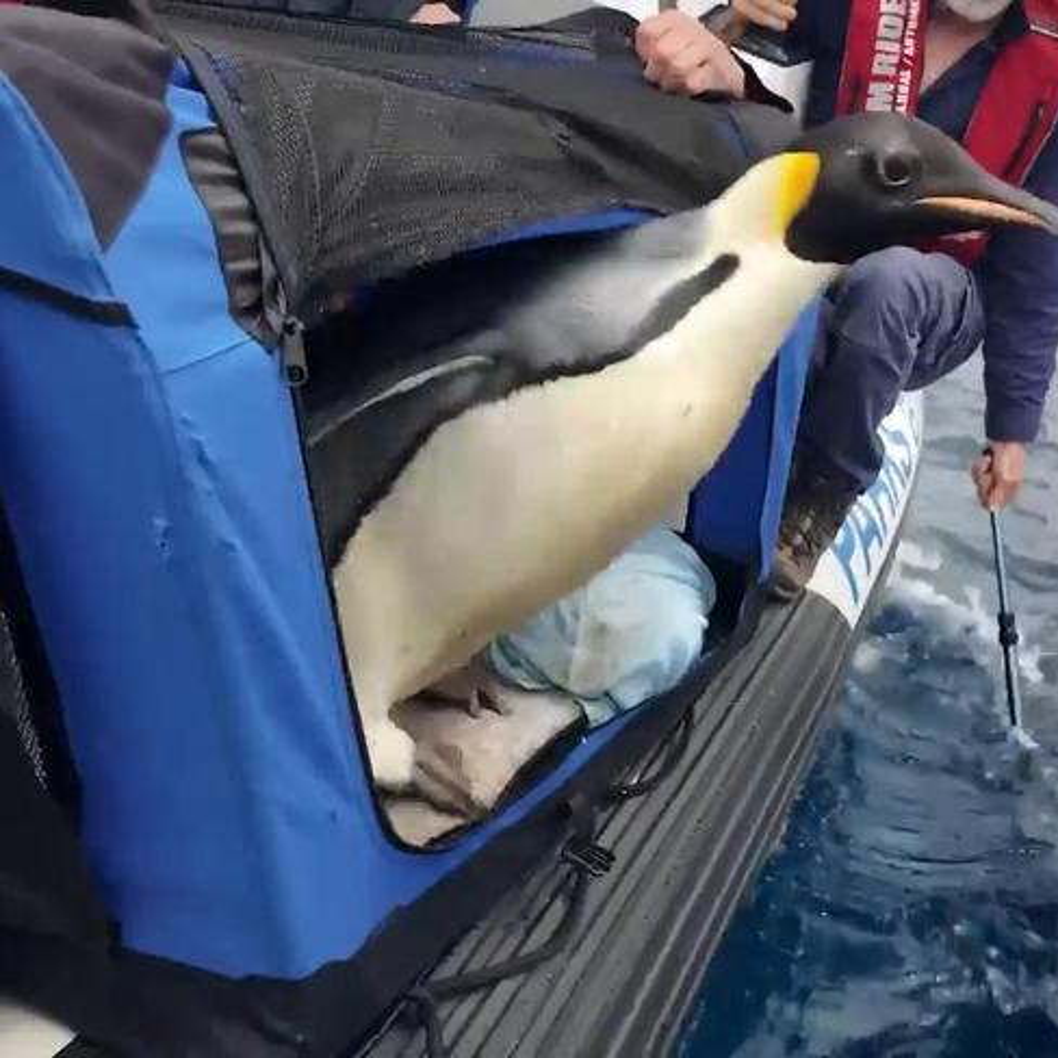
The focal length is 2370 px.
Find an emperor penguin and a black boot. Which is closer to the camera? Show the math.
Emperor penguin: pixel (603, 400), depth ~ 257.2 cm
Black boot: pixel (809, 523), depth ~ 349.8 cm
Compare the depths: 257.2 < 349.8
Closer: emperor penguin
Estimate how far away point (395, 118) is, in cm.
237.5
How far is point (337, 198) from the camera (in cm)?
227.1
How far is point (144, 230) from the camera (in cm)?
209.4
